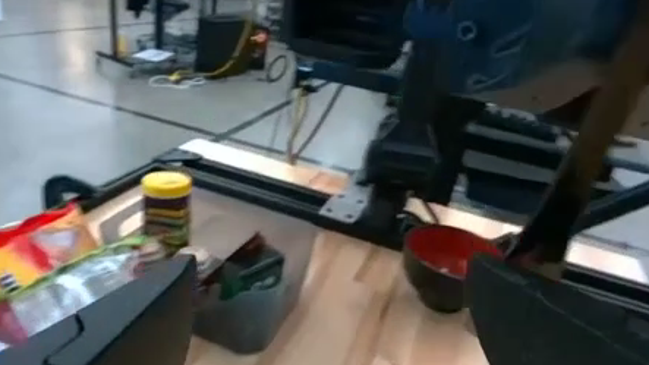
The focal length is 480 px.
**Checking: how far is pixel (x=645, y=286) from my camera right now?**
63.5 cm

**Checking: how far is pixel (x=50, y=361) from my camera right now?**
5.8 cm

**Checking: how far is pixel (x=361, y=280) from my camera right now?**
58.4 cm

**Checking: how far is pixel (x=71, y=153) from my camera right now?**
288.6 cm

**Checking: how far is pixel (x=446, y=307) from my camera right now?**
53.6 cm

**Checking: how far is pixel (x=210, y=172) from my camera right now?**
77.8 cm

